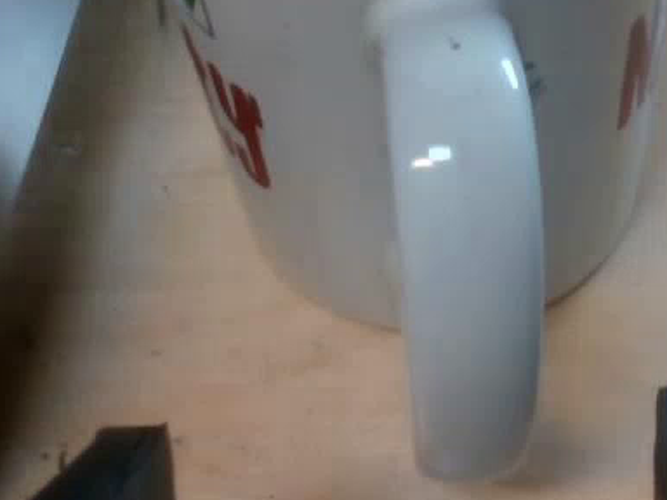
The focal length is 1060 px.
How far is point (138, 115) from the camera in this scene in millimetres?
239

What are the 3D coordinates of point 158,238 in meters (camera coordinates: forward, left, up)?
(0.217, 0.035, 0.002)

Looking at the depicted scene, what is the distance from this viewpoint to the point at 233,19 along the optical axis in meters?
0.146

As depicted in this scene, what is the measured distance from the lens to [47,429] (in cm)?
19.3

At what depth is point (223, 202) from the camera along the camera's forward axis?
221mm

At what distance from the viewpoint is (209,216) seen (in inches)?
8.63

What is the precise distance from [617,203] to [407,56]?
0.261 ft

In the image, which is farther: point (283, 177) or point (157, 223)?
point (157, 223)

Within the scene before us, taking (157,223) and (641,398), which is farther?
(157,223)

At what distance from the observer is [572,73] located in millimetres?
148

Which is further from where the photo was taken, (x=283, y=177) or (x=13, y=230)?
(x=13, y=230)

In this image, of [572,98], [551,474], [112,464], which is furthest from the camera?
[551,474]

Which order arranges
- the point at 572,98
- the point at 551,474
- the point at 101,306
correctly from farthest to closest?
the point at 101,306 > the point at 551,474 > the point at 572,98

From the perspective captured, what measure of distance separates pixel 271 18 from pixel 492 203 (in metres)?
0.044

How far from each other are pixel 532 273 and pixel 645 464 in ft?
0.231

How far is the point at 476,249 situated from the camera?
0.116 meters

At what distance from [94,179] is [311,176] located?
0.260ft

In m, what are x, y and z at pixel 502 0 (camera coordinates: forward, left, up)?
(0.132, -0.021, 0.031)

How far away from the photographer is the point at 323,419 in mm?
187

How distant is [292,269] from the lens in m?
0.199

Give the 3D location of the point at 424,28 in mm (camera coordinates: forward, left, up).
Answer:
(125, -11, 26)

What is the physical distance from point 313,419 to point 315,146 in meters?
0.054

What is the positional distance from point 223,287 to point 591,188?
74 millimetres
